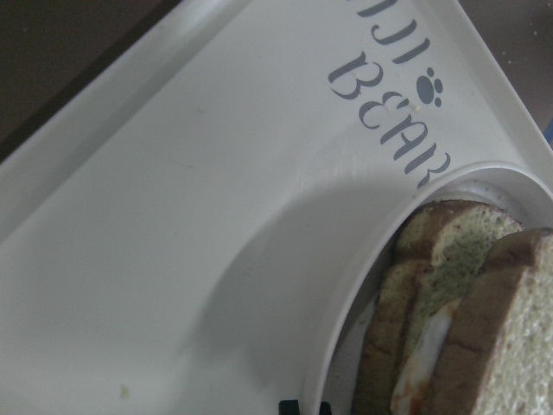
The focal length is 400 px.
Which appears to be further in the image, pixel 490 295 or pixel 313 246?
pixel 313 246

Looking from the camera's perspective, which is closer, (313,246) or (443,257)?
(443,257)

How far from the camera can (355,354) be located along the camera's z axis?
0.167m

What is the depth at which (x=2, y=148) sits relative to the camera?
0.132m

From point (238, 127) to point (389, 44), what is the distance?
95 mm

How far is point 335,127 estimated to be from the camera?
188mm

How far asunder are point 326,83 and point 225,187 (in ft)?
0.228

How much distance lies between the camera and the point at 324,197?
186 mm

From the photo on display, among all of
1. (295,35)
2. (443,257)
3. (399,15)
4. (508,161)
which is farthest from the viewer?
(508,161)

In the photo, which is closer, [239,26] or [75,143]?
[75,143]

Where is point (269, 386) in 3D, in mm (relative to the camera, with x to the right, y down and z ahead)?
(-3, 76, 173)

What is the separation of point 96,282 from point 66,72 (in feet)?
0.245

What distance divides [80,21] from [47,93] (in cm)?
2.9

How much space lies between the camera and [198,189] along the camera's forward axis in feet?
0.523

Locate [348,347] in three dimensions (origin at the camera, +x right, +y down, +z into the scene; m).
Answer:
(0.030, 0.057, 0.167)

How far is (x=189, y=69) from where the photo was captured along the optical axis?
6.21 inches

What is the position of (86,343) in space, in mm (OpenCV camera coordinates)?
(-67, 47, 141)

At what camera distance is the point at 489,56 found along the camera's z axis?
0.757 ft

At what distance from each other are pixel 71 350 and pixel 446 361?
0.417 ft

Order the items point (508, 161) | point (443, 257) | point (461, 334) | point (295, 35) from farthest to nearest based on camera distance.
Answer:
point (508, 161) > point (295, 35) > point (443, 257) > point (461, 334)

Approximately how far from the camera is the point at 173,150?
0.155m

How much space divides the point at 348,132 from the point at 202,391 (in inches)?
5.12

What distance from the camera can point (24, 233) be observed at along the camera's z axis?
132mm
